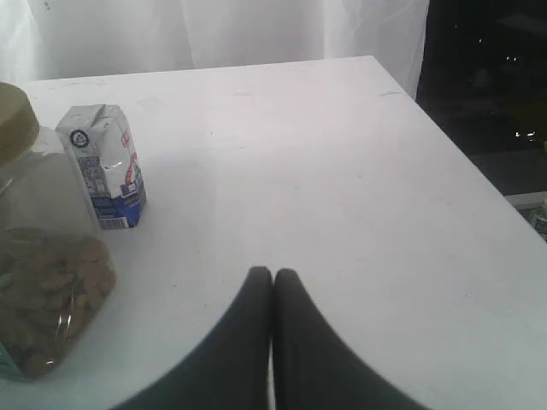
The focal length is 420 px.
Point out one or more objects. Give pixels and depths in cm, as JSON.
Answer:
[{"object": "small closed carton", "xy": [105, 166], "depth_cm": 34.7}]

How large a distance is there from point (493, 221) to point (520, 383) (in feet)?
0.485

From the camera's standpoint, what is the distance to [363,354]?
0.879ft

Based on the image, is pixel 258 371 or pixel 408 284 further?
pixel 408 284

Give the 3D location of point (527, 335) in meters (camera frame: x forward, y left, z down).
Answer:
(0.269, -0.162, 0.095)

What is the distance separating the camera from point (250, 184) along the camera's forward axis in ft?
1.406

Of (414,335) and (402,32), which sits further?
(402,32)

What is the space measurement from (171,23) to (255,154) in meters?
0.391

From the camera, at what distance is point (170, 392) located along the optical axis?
0.061 m

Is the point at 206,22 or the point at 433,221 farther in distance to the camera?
the point at 206,22

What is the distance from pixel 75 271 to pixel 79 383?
0.069 m

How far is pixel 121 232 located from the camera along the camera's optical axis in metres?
0.381

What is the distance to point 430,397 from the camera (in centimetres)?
24.3

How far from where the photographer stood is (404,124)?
0.508 meters

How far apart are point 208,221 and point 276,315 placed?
299 mm

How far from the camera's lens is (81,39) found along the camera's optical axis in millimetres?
733

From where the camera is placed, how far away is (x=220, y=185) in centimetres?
43.0

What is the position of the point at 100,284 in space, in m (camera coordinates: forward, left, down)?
(0.299, 0.121, 0.069)
